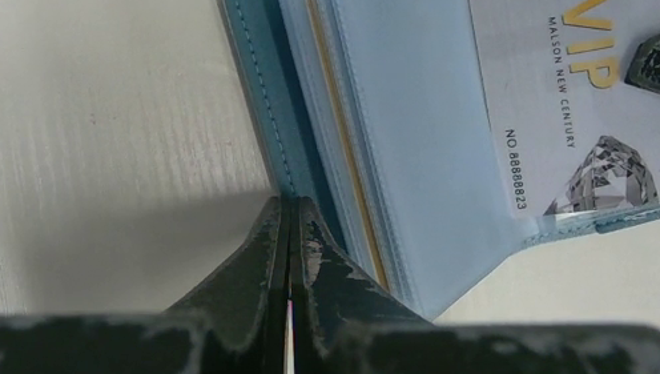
<question>Depth check: which is nearer the camera, the point at (618, 185) or the point at (12, 24)?</question>
<answer>The point at (12, 24)</answer>
<question>Checking: how far is the point at (499, 214) from the point at (12, 24)?</question>
<answer>134 millimetres</answer>
<question>Please compare the point at (499, 214) and the point at (244, 16) and say which is nearer to the camera.</question>
<answer>The point at (244, 16)</answer>
<question>What's the camera depth reading for the point at (462, 116)?</question>
<answer>157 millimetres</answer>
<question>Report the point-to-point distance between the point at (462, 116) and the point at (136, 151).</question>
<answer>86 millimetres</answer>
<question>Nearer to camera: the point at (603, 41), or the point at (136, 151)?</question>
<answer>The point at (136, 151)</answer>
